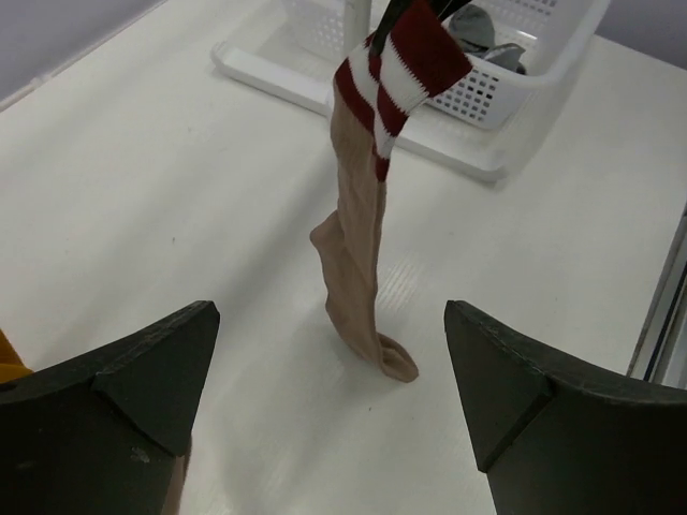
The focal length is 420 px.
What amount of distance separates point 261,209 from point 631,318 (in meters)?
0.367

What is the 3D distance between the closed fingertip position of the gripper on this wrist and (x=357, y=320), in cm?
15.4

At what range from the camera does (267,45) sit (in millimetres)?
536

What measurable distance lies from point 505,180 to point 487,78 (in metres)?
0.108

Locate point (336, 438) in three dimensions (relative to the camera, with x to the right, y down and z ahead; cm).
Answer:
(-0.8, 13.8, 32.9)

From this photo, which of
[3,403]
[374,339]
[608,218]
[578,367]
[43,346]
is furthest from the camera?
[608,218]

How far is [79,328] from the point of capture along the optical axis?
0.363m

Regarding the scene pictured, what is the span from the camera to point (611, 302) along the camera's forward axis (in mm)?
390

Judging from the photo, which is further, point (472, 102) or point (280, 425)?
point (472, 102)

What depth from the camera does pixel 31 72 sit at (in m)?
0.501

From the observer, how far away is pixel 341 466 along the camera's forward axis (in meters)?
0.320

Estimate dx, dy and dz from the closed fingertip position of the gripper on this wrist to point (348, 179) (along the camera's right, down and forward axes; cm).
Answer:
(0.7, -6.0, 6.9)

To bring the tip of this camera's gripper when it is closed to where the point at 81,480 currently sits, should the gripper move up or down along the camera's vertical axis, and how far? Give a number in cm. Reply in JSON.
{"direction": "down", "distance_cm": 2.3}

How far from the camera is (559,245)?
0.416 meters

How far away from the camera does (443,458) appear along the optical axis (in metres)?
0.325

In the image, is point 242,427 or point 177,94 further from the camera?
point 177,94

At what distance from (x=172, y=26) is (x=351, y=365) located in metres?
0.505

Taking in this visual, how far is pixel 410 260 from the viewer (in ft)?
1.325

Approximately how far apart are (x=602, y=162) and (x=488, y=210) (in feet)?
0.513

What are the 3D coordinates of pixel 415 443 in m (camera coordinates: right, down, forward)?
(0.055, 0.142, 0.330)

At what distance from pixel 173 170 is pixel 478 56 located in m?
0.379

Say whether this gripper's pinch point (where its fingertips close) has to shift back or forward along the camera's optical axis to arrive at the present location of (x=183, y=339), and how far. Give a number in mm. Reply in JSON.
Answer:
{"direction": "back", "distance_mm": 28}

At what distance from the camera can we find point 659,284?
1.312 feet

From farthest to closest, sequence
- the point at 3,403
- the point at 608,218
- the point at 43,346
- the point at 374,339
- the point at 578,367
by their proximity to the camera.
the point at 608,218
the point at 43,346
the point at 374,339
the point at 578,367
the point at 3,403

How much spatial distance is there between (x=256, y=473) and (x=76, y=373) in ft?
0.887

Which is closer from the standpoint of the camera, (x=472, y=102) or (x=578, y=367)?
(x=578, y=367)

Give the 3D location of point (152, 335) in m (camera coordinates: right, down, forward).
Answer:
(-0.051, 0.019, 0.109)
